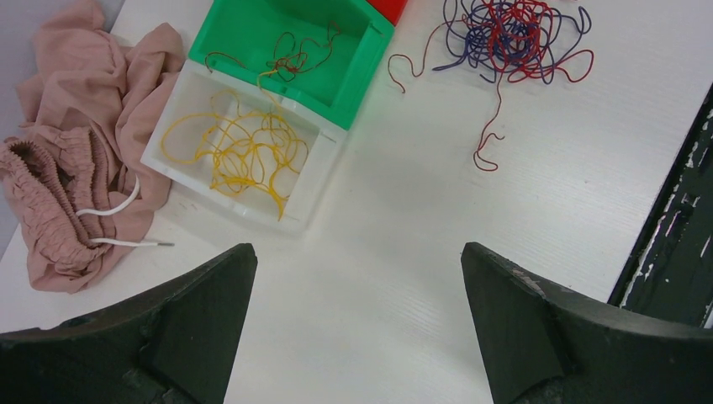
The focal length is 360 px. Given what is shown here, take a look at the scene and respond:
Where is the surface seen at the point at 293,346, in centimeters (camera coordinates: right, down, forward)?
(-7.6, 15.7, 39.7)

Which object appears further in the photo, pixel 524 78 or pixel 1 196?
pixel 1 196

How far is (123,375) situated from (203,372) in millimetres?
36

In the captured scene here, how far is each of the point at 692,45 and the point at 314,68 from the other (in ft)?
1.229

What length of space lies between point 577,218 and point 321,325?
27.9 centimetres

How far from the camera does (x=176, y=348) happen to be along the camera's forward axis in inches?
3.36

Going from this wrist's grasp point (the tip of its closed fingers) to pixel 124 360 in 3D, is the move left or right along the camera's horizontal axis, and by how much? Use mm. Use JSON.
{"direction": "left", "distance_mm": 42}

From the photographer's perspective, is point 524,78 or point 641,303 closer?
point 641,303

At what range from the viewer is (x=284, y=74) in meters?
0.433

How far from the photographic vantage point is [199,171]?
40.9 centimetres

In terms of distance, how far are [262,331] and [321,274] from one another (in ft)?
0.310

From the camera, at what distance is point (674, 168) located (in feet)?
1.077

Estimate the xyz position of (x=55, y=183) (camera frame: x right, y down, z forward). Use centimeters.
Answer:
(-35.2, -2.3, 41.2)

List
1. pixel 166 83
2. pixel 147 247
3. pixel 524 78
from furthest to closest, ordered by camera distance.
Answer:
pixel 147 247
pixel 166 83
pixel 524 78

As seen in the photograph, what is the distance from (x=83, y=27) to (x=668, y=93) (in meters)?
0.695

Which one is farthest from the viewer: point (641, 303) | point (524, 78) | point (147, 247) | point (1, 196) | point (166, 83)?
point (1, 196)

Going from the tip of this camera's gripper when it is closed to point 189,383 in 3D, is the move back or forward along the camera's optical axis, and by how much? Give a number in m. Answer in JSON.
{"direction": "back", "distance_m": 0.058}

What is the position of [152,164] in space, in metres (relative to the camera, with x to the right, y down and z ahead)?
(-0.218, -0.040, 0.376)

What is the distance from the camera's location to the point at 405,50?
403mm

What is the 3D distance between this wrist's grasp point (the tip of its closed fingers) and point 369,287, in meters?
0.245

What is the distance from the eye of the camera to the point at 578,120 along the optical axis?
0.352 m

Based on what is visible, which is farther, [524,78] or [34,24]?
[34,24]

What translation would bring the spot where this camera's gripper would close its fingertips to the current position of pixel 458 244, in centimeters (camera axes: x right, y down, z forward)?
(9.9, 2.3, 21.8)

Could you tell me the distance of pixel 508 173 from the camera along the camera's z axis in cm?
36.3

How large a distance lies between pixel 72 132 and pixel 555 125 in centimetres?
54.1

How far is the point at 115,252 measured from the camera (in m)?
0.443

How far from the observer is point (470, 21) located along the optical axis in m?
0.387
